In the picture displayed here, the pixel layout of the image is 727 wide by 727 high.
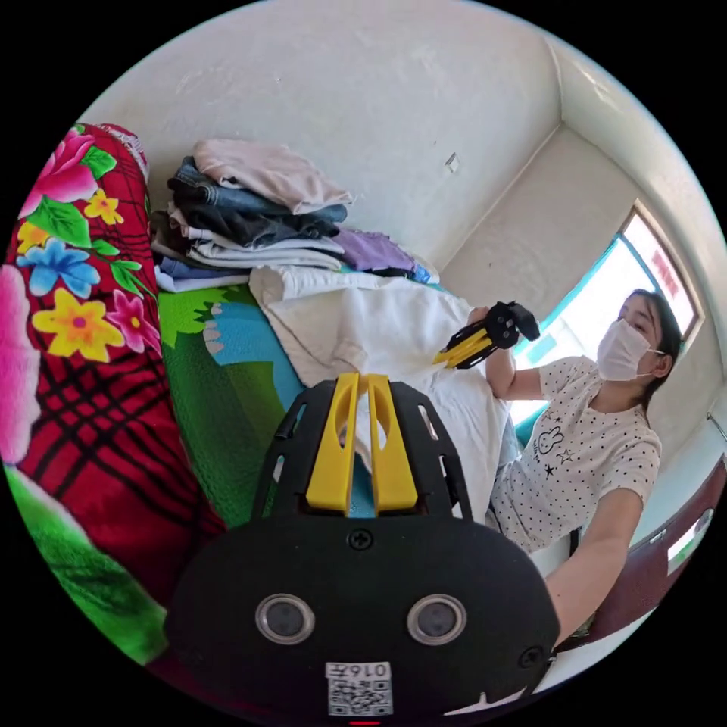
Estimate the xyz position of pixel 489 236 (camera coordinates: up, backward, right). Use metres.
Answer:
(1.547, -1.929, 1.392)

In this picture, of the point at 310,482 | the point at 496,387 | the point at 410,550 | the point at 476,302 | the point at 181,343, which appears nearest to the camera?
the point at 410,550

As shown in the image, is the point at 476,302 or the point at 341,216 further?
the point at 476,302

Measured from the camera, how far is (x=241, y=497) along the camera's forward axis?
0.177 meters

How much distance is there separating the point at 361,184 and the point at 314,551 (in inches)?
50.46

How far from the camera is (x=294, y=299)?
438 millimetres

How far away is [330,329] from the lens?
1.476ft

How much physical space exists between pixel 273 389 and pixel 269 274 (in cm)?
25.2

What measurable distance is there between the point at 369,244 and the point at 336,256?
448mm

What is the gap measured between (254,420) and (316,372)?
13.6 cm

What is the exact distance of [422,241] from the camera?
1.634 meters

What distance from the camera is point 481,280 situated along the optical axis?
7.207ft

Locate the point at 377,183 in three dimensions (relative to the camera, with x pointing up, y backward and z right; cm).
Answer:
(100.7, -88.2, 4.8)

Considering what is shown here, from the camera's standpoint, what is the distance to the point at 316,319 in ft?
1.444

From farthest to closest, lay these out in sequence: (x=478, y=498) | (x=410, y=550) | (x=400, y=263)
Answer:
(x=400, y=263)
(x=478, y=498)
(x=410, y=550)

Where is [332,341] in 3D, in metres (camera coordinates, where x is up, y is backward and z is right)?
(0.060, -0.429, -0.073)

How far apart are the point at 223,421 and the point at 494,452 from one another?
0.630 m

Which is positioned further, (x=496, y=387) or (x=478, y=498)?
(x=496, y=387)

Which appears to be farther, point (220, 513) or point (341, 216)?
point (341, 216)

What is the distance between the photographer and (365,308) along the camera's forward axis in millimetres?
566

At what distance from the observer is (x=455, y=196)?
1.283 metres

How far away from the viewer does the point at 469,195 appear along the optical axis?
1.338 meters

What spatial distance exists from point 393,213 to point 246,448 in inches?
58.20
